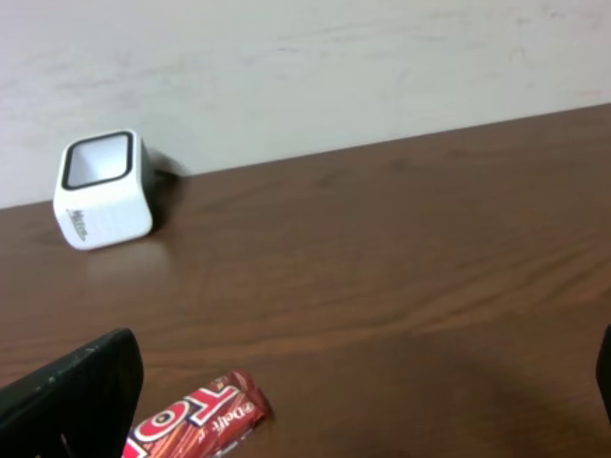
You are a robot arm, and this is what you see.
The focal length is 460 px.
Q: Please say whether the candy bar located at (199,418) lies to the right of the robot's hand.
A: no
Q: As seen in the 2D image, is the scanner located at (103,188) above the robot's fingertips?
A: Yes.
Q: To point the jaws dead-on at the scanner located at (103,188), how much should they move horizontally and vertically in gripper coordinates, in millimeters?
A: To line the gripper up with the scanner located at (103,188) in its own frame, it should move 264 millimeters left and 103 millimeters down.
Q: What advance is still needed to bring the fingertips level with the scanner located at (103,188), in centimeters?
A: To be level with the scanner located at (103,188), the gripper must still advance 34.6 centimeters.
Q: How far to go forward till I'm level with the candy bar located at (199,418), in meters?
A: In the pointing direction, the distance still to close between the jaws and the candy bar located at (199,418) is 0.109 meters.
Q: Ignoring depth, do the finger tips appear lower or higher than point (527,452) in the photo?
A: The finger tips are higher in the photo.
